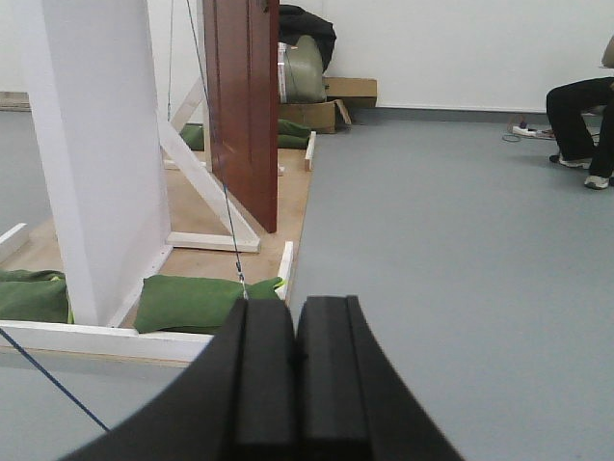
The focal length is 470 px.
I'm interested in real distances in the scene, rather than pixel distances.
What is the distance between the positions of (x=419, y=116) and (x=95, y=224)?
3334mm

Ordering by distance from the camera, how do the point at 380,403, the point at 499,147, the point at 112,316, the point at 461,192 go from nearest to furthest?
1. the point at 380,403
2. the point at 112,316
3. the point at 461,192
4. the point at 499,147

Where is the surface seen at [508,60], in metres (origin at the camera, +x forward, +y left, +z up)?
(3.873, -1.627, 1.378)

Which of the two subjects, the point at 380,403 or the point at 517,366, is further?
the point at 517,366

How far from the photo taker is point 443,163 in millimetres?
3104

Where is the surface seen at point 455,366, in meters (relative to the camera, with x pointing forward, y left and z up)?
(1.422, -0.429, -0.394)

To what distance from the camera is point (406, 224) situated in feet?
7.483

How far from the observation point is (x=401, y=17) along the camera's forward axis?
3.782 metres

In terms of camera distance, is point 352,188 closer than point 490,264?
No

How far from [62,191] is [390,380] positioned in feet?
4.315

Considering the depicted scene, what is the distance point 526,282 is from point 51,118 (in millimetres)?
1680

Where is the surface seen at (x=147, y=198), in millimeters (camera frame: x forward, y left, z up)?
(1736, 583, 119)

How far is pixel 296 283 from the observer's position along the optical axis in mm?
1793

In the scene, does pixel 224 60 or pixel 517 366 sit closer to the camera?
pixel 517 366

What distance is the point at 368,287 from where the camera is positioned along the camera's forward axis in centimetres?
178.0

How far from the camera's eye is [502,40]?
3.806 metres

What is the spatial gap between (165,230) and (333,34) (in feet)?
8.087

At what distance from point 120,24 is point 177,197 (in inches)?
44.47

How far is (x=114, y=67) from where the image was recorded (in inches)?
55.40

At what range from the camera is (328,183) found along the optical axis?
8.984ft

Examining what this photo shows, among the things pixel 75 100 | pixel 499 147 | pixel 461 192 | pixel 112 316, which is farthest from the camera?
pixel 499 147

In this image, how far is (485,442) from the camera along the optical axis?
46.85 inches

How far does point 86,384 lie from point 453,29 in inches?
144.04
